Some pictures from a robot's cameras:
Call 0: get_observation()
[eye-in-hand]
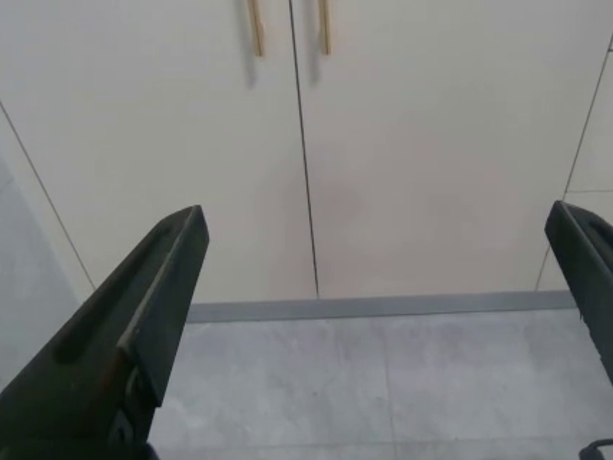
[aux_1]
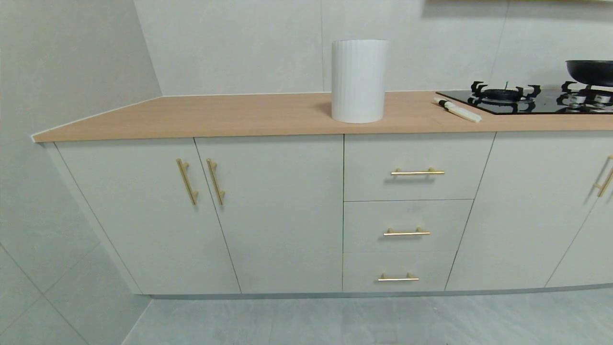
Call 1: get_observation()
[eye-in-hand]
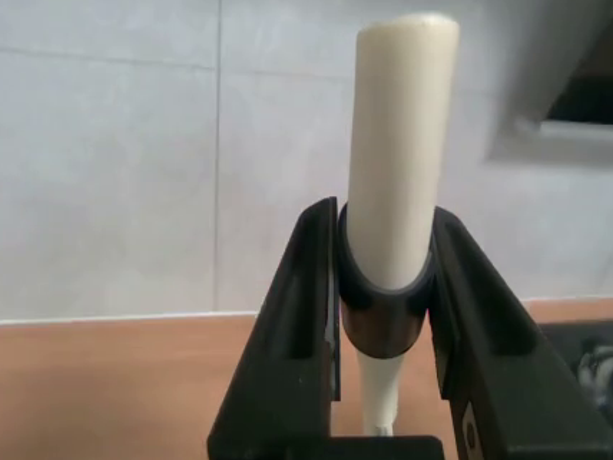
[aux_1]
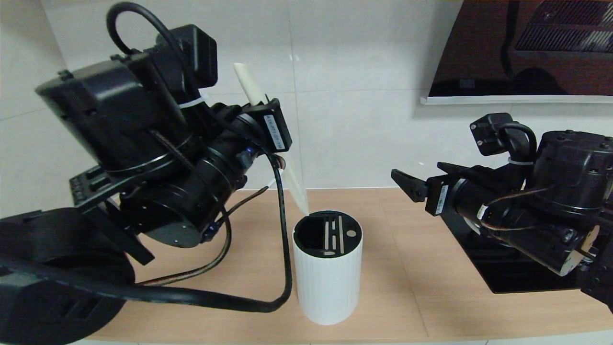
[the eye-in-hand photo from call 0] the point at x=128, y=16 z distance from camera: 0.579 meters.
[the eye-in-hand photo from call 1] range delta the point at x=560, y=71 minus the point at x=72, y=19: 0.142 meters.
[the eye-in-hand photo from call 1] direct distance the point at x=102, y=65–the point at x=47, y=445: 0.456 meters.
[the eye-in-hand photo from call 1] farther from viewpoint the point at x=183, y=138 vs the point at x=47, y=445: The point at x=183, y=138.
